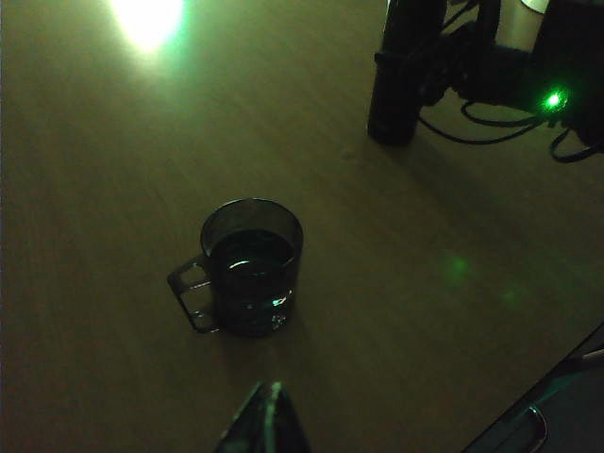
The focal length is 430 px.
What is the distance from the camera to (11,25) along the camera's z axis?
0.643m

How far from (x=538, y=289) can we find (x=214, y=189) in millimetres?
354

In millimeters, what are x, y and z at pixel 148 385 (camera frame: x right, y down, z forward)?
(-124, 122, 333)

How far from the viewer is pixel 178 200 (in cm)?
45.9

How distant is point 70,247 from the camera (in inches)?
15.99

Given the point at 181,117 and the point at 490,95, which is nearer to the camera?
the point at 490,95

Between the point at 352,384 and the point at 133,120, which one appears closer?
the point at 352,384

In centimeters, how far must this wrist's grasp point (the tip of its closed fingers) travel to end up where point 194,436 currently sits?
13.3

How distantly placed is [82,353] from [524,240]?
44.6 centimetres

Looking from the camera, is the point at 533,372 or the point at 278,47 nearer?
the point at 533,372

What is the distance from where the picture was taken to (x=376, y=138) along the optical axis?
552mm

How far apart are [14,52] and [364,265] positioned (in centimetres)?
57.7

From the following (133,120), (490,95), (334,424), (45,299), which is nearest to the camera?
(334,424)

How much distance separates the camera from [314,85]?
2.024ft

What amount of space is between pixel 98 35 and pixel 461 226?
0.585 m

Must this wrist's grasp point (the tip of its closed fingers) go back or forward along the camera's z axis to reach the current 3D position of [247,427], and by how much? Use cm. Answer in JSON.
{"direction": "back", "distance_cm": 2.9}

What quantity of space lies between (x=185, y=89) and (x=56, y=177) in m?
0.209

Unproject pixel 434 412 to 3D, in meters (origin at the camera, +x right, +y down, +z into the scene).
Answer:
(0.101, 0.148, 0.343)

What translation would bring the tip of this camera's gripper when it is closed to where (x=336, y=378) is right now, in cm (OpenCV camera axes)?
(4.2, 3.9, 13.4)

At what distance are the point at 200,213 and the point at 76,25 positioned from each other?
43.0 cm

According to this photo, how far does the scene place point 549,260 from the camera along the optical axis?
0.457m

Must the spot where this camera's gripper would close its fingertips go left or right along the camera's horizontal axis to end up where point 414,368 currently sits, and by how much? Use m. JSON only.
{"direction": "right", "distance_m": 0.109}

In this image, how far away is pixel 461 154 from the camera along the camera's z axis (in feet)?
1.813

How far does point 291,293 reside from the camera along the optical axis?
13.67 inches

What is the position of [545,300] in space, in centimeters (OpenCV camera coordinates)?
(23.3, 7.1, 42.4)

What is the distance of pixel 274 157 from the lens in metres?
0.519

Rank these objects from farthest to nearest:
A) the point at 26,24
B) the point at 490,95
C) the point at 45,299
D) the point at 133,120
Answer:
the point at 26,24
the point at 133,120
the point at 490,95
the point at 45,299
